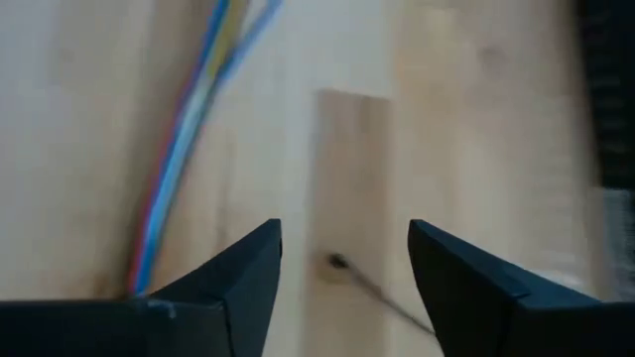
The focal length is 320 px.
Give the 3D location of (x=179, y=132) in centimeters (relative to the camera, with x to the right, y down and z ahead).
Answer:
(-6.7, -2.2, 15.4)

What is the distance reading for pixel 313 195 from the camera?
16.5 cm

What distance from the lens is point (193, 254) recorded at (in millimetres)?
148

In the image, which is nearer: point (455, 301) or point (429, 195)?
point (455, 301)

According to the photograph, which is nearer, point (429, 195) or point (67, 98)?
point (67, 98)

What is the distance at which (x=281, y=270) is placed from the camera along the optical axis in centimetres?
15.6

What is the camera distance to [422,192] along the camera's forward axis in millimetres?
179

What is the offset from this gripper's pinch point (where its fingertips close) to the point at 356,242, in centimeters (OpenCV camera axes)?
(1.0, 1.5, 5.7)

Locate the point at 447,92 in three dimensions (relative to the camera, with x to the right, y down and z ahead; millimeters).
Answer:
(78, -51, 192)

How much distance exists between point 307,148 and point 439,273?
100mm

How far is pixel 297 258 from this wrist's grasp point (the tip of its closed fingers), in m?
0.06

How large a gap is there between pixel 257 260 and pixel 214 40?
0.14 m

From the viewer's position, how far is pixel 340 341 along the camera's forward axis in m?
0.16

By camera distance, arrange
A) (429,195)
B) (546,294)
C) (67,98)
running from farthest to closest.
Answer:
(429,195) > (67,98) > (546,294)

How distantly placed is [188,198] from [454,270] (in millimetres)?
121

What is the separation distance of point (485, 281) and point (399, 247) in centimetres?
10.7

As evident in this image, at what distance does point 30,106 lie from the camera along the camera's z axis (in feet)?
0.47

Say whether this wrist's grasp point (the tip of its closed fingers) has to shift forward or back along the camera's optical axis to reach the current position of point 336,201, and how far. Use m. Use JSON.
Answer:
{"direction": "forward", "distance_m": 0.058}

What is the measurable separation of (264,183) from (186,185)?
0.04 meters

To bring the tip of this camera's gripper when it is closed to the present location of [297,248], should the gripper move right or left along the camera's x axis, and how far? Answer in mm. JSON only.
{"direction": "left", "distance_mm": 21}

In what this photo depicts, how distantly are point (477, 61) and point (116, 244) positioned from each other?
0.22 metres

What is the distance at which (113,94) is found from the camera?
15.0 centimetres

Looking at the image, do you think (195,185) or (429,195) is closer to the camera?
(195,185)

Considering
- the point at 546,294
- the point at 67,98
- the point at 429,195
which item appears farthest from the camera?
the point at 429,195

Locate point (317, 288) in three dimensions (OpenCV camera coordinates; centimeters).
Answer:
(0.0, 5.4, 15.9)

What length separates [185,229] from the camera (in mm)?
149

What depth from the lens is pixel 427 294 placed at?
0.09 m
